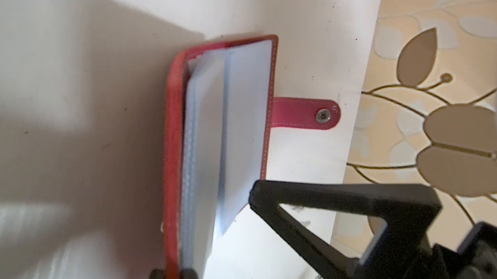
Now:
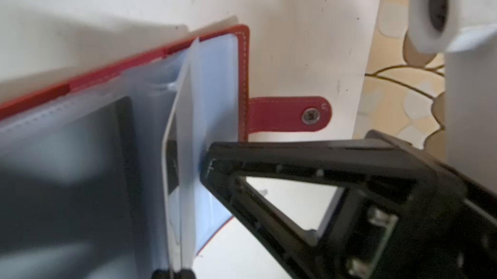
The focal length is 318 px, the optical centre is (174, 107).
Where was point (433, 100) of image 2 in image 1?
[425, 118]
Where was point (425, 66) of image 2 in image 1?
[417, 86]
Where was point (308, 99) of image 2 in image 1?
[322, 101]
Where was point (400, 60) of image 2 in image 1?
[394, 80]
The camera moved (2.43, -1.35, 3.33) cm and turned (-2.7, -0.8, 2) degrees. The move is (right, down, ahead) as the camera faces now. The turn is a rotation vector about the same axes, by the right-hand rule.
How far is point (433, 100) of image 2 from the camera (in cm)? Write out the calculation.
Match in image 1: (425, 118)
Lens distortion: small
With the camera's turn undone = (425, 118) rotated by (2.7, 0.8, -2) degrees = (432, 94)
Shift in y = 94 − 100 = -6 px, too small to triangulate
Depth by eye ≈ 55.6 cm
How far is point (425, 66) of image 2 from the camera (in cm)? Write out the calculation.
Match in image 1: (417, 86)
Lens distortion: small
With the camera's turn undone = (417, 86) rotated by (2.7, 0.8, -2) degrees = (424, 62)
Shift in y = 62 − 66 = -4 px, too small to triangulate
Depth by eye ≈ 56.5 cm
